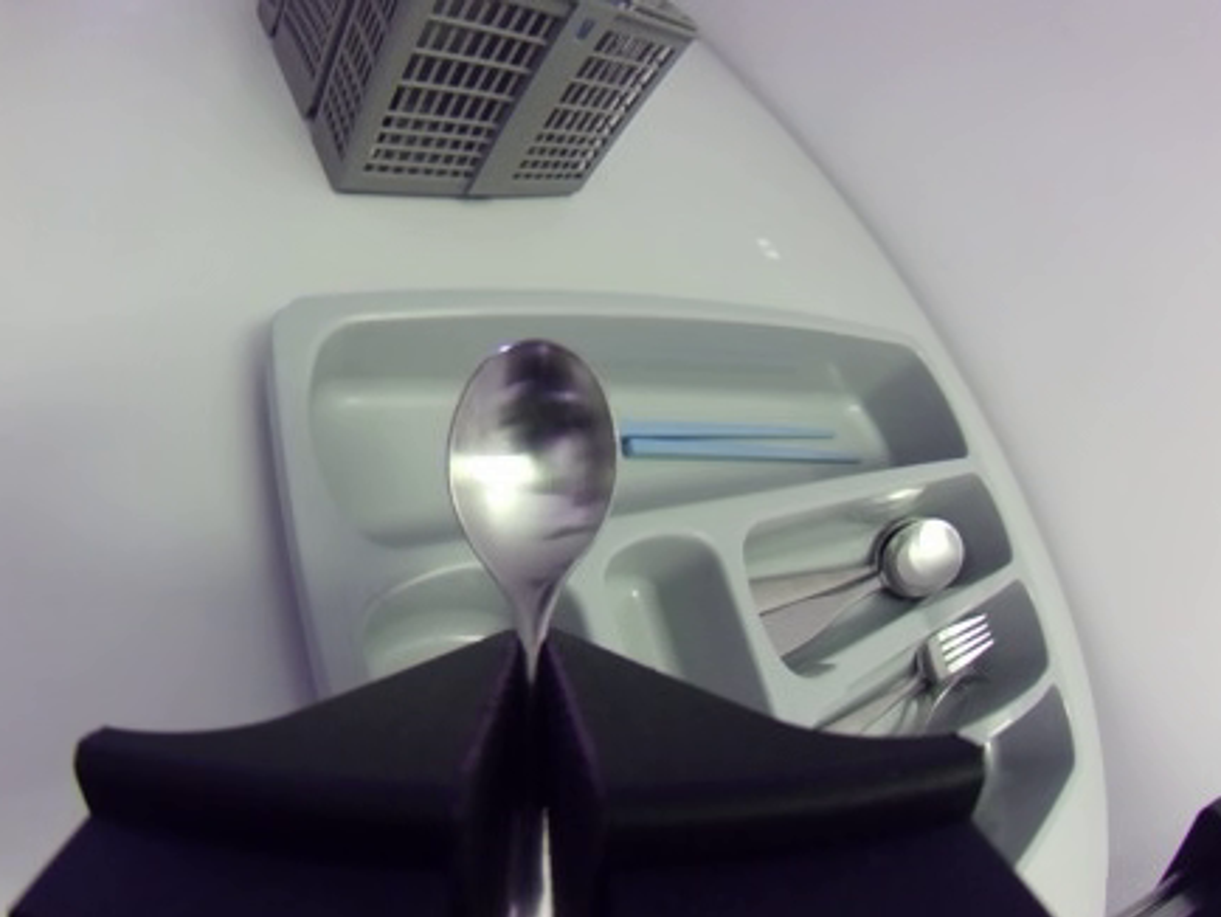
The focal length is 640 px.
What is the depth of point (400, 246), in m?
0.253
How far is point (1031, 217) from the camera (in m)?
0.451
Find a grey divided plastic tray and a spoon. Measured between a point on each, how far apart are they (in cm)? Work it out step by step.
Grey divided plastic tray: at (718, 521), depth ≈ 19.4 cm
Spoon: at (530, 440), depth ≈ 10.2 cm
Difference in the image plane ≈ 6.1 cm
Depth difference = 19.4 - 10.2 = 9.2 cm
Straight-line distance = √(difference in the image plane² + depth difference²) = √(6.1² + 9.2²) = 11.0 cm
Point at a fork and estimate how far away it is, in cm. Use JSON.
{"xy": [949, 651], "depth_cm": 27.6}
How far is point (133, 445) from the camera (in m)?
0.165
